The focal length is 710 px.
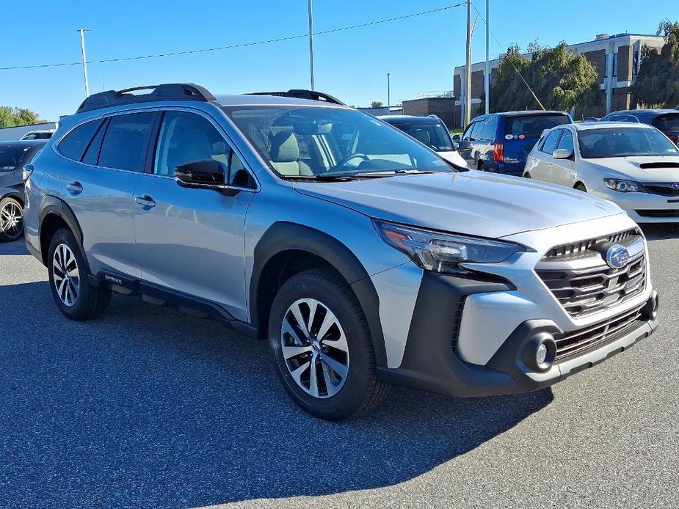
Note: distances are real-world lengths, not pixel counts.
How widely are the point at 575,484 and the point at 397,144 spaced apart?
2.66 meters

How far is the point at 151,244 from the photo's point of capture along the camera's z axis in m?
4.78

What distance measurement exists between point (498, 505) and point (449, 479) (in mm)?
286

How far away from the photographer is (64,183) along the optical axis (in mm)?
5699

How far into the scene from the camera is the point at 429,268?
321cm

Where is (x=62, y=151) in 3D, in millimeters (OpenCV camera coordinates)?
(-2353, -875, 6008)

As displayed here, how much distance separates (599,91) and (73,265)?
5535 centimetres

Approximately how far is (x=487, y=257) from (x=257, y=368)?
6.77 ft

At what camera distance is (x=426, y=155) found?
5.01 metres

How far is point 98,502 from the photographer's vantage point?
3045 mm

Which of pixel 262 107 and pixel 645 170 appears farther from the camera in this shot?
pixel 645 170

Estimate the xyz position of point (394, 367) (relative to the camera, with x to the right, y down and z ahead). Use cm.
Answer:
(26, 54, 336)

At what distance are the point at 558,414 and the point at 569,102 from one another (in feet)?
161

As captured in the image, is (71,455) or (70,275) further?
(70,275)

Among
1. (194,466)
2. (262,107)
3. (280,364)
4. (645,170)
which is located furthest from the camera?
(645,170)

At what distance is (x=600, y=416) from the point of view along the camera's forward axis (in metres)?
3.74

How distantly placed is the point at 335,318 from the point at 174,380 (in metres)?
1.49

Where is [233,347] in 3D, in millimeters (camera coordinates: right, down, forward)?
(-771, 677, 5168)

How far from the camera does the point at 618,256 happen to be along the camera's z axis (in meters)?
3.51

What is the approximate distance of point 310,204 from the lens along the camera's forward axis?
3.75 metres

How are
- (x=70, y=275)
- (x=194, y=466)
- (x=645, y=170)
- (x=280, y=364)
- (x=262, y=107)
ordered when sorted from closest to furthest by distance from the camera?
(x=194, y=466)
(x=280, y=364)
(x=262, y=107)
(x=70, y=275)
(x=645, y=170)

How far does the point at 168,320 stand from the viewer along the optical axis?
5.96 meters
